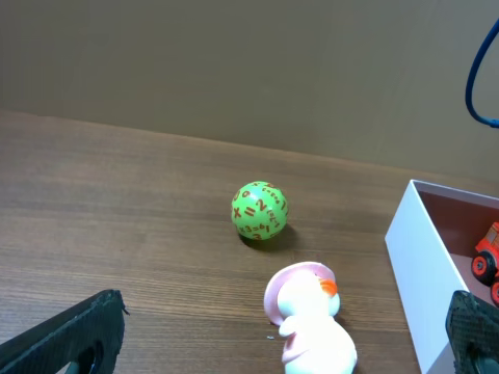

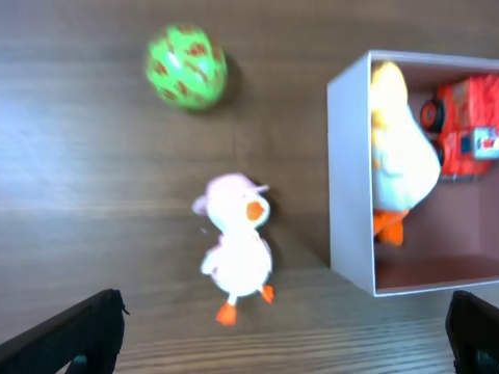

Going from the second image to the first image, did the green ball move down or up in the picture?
down

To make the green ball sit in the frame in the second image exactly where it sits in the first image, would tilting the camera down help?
no

